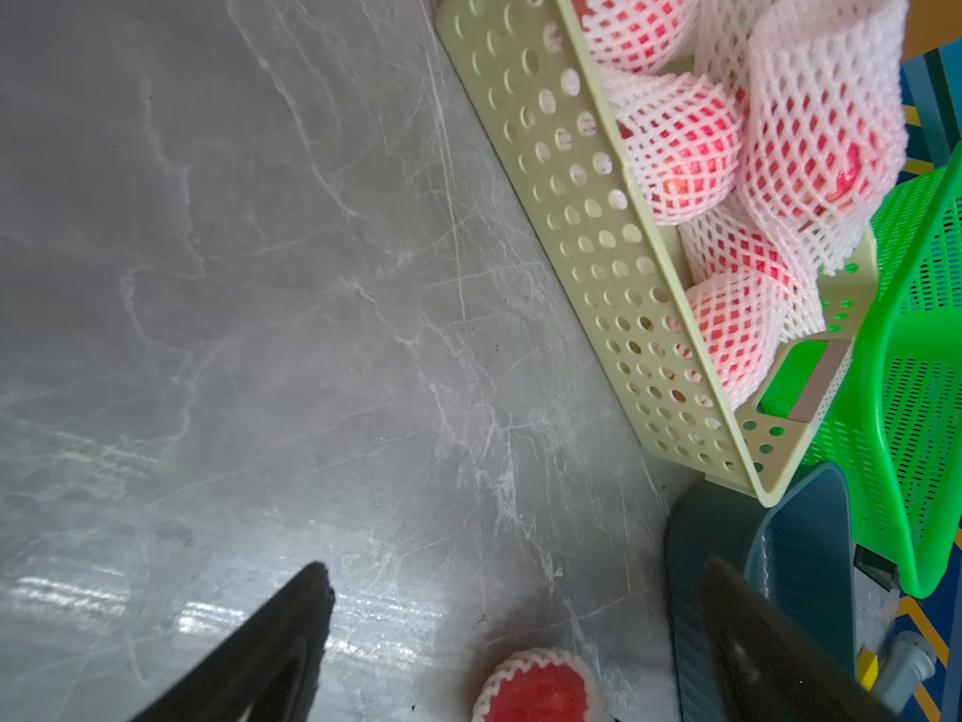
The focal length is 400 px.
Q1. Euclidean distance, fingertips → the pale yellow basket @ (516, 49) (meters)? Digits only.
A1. 0.177

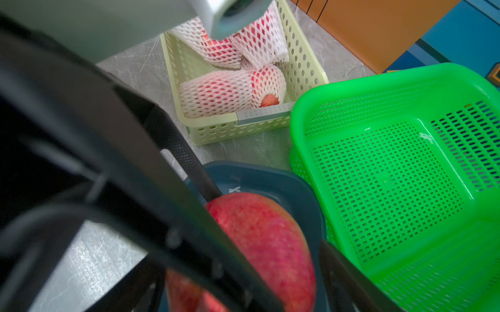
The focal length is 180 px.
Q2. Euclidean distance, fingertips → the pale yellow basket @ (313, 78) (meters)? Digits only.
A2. 0.265

